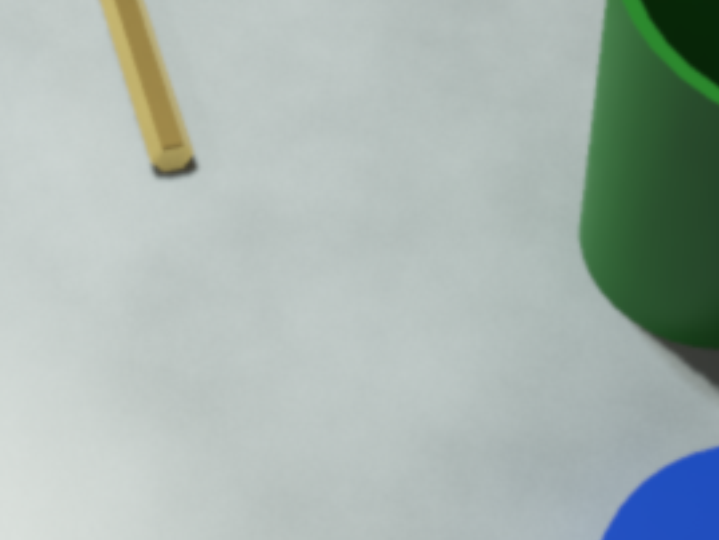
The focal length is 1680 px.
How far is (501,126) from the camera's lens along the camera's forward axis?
37.7cm

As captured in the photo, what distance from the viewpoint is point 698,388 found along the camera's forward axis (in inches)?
13.50

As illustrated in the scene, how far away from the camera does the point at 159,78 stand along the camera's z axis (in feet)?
1.196

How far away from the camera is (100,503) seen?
31.5 cm

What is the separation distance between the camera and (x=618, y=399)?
0.340 metres
